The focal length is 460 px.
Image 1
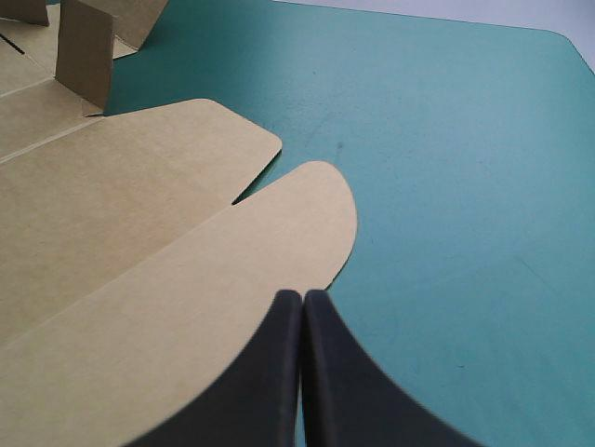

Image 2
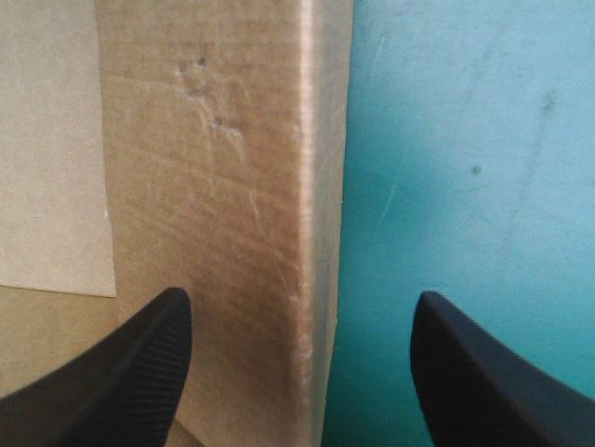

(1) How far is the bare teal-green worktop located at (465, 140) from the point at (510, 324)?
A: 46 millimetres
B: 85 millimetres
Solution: B: 85 millimetres
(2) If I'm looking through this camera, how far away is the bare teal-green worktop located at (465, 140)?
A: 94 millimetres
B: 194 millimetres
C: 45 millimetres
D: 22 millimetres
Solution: B: 194 millimetres
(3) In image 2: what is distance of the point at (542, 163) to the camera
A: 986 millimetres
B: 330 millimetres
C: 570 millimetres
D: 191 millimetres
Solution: D: 191 millimetres
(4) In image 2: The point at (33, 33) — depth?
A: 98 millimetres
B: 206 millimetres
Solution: B: 206 millimetres
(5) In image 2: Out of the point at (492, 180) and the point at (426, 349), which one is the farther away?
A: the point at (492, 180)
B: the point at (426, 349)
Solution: A: the point at (492, 180)
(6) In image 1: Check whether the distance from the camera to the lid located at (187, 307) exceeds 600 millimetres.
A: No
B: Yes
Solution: A: No
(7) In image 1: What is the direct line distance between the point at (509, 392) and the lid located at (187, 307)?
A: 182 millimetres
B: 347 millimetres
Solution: A: 182 millimetres
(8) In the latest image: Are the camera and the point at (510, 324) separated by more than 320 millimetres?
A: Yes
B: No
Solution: B: No
